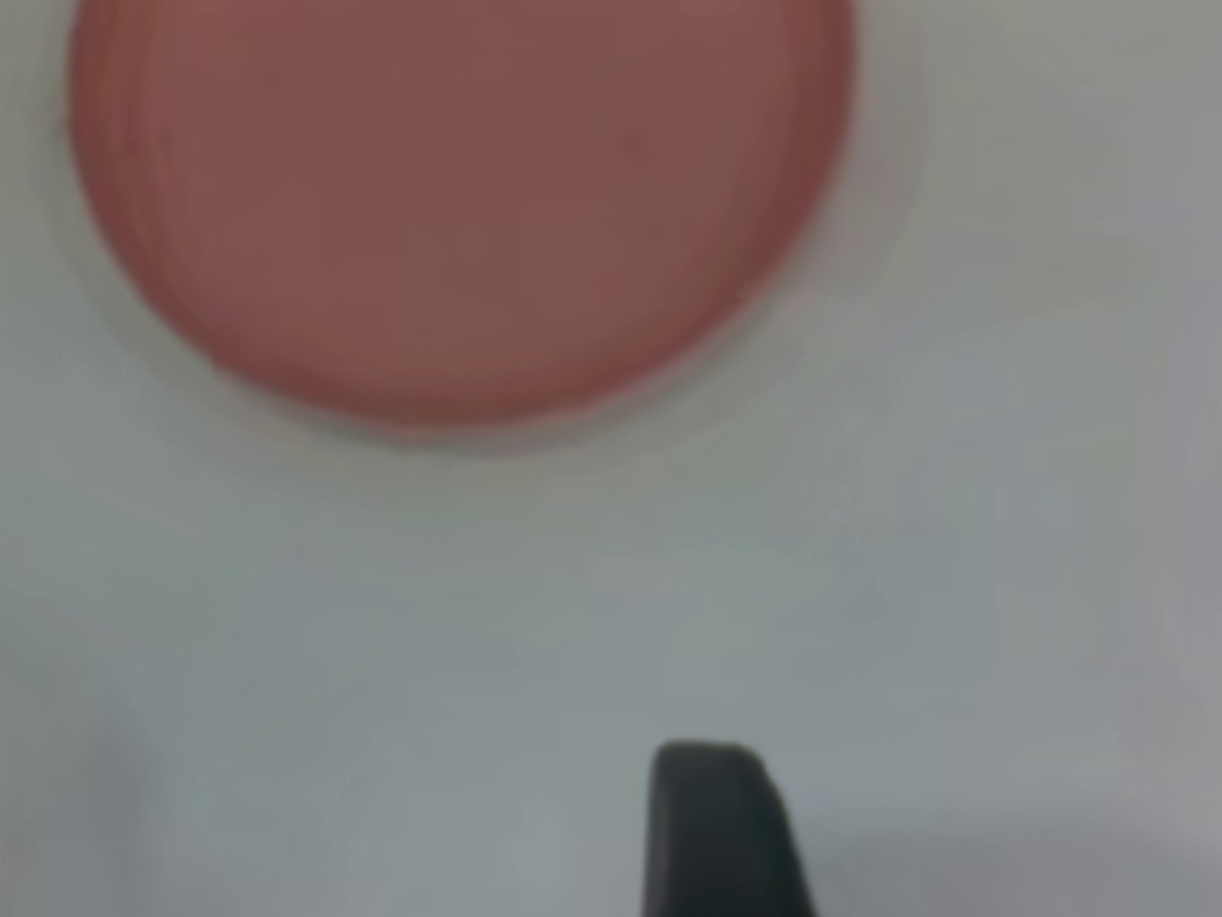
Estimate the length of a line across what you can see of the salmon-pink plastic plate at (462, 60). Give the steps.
Physical size ~ 20.6 cm
Edge pixels: (74, 93), (848, 93)
Size in pixels = 848 - 74 = 774 px
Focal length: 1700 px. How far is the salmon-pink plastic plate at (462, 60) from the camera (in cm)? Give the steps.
Depth = focal length * physical size / size in pixels = 1700 * 20.6 / 774 = 45.2 cm
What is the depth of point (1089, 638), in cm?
40.3
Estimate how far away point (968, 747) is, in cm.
39.9
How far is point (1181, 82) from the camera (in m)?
0.439
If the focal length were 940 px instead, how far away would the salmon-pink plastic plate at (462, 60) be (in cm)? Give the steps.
Depth = focal length * physical size / size in pixels = 940 * 20.6 / 774 = 25.0 cm
